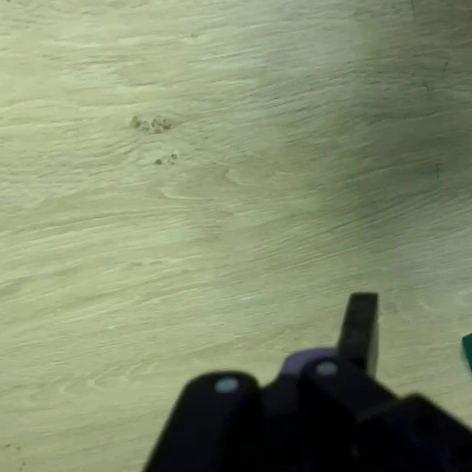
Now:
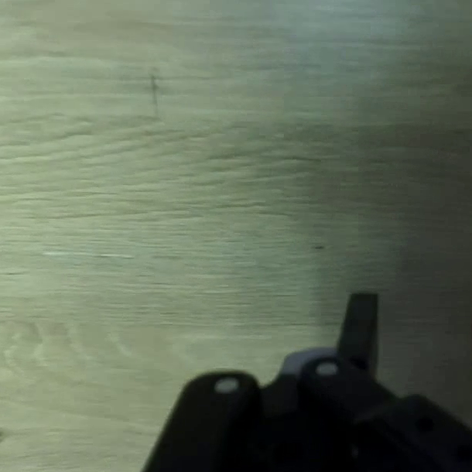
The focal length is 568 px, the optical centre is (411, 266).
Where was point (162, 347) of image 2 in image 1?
[445, 303]
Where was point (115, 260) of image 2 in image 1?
[419, 263]
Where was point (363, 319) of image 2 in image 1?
on the gripper
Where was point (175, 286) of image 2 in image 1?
[452, 268]
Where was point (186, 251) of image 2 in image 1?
[458, 248]
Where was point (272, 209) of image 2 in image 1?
out of view
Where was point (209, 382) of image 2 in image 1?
on the gripper
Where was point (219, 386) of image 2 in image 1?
on the gripper
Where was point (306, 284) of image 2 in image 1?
out of view
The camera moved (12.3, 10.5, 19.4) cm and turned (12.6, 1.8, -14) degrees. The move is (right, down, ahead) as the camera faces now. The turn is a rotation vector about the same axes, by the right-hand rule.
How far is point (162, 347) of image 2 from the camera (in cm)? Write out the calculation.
Match in image 1: (445, 303)
Lens distortion: small
Corrected for the turn = (445, 303) rotated by (-12.6, -1.8, 14) degrees = (402, 436)
Parallax in x = 402 − 162 = 240 px
Pixels from centre = 402 − 411 = -9 px
Depth = (focal length × move right − pixels from centre × move ahead) / parallax = (568 × 12.3 − (-9) × 19.4) / 240 = (6986.4 − (-174.6)) / 240 = 7161 / 240 = 29.8 cm
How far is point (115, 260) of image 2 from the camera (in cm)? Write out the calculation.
Match in image 1: (419, 263)
Lens distortion: small
Corrected for the turn = (419, 263) rotated by (-12.6, -1.8, 14) degrees = (386, 388)
Parallax in x = 386 − 115 = 271 px
Pixels from centre = 386 − 411 = -25 px
Depth = (focal length × move right − pixels from centre × move ahead) / parallax = (568 × 12.3 − (-25) × 19.4) / 271 = (6986.4 − (-485)) / 271 = 7471.4 / 271 = 27.6 cm
